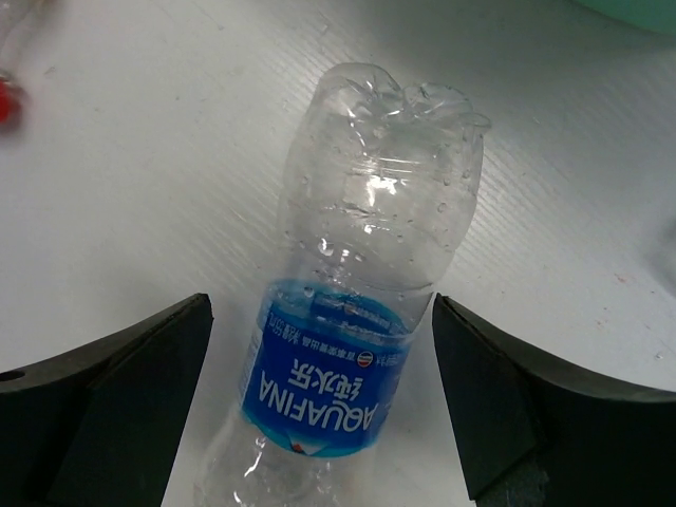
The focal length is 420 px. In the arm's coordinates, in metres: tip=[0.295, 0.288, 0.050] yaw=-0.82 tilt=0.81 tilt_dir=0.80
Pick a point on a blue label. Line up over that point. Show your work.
Blue label: at (322, 375)
Going straight down, the gripper lands at: (320, 305)
Offset right in the image: about 0.003 m
Offset up in the image: about -0.018 m
Image right, in the arm's axes = (cos(yaw), sin(yaw)) = (cos(-0.82), sin(-0.82)) = (0.682, -0.731)
Image up, in the arm's axes = (-sin(yaw), cos(yaw)) = (0.731, 0.682)
Move = offset right * image right + offset up * image up = 0.003 * (0.682, -0.731) + (-0.018) * (0.731, 0.682) = (-0.011, -0.014) m
Target = tip + move = (0.295, 0.288) + (-0.011, -0.014) = (0.284, 0.274) m
Length of the move = sqrt((-0.011)^2 + (-0.014)^2) = 0.018 m
Lined up to begin with (within 0.02 m)? 0.018 < 0.02, so yes
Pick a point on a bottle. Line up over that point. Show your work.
Bottle: at (383, 171)
Going straight down, the gripper lands at: (320, 305)
Offset right in the image: about 0.023 m
Offset up in the image: about 0.052 m
Image right, in the arm's axes = (cos(yaw), sin(yaw)) = (cos(-0.82), sin(-0.82)) = (0.682, -0.731)
Image up, in the arm's axes = (-sin(yaw), cos(yaw)) = (0.731, 0.682)
Move = offset right * image right + offset up * image up = 0.023 * (0.682, -0.731) + 0.052 * (0.731, 0.682) = (0.054, 0.019) m
Target = tip + move = (0.295, 0.288) + (0.054, 0.019) = (0.349, 0.307) m
Length of the move = sqrt(0.054^2 + 0.019^2) = 0.057 m
Lined up to begin with (within 0.02 m)? 0.057 >= 0.02, so no
